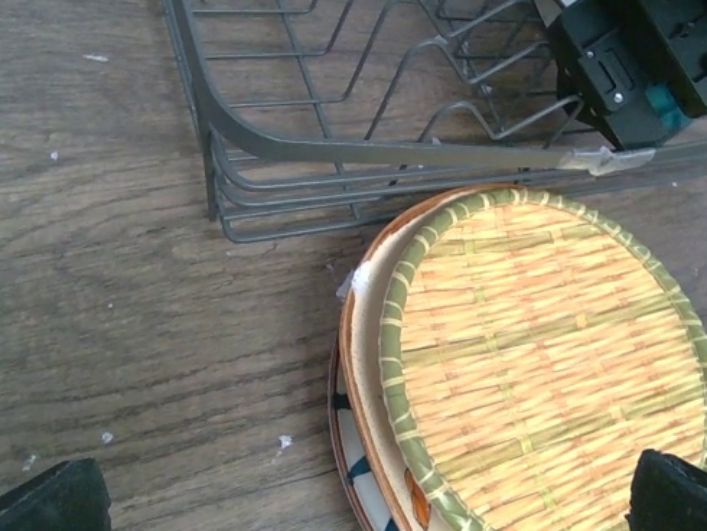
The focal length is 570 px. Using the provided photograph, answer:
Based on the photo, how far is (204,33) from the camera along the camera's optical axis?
1.003ft

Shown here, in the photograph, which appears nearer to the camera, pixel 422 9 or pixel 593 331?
pixel 593 331

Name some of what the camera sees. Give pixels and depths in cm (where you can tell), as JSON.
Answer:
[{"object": "yellow-orange woven plate", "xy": [547, 381], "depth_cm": 25.3}, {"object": "cream plate", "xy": [396, 489], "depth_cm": 20.3}, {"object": "wire dish rack", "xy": [331, 150]}]

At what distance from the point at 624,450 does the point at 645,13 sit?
0.603 feet

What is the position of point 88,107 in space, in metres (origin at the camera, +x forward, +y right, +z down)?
(0.266, -0.123, -0.073)

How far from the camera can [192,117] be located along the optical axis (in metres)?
0.281

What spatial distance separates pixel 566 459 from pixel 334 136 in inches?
7.71

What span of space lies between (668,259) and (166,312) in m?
0.305

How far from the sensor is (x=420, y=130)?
329mm

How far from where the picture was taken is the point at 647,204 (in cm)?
37.0

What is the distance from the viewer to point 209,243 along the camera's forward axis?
0.258 meters

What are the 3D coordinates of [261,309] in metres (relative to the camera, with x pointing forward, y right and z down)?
(0.253, -0.041, 0.020)

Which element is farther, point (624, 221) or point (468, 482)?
point (624, 221)

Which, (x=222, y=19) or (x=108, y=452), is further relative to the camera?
(x=222, y=19)

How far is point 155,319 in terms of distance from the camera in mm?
237

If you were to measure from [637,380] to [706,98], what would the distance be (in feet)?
0.425

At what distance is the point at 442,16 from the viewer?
0.374 metres

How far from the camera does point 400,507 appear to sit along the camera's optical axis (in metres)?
0.201
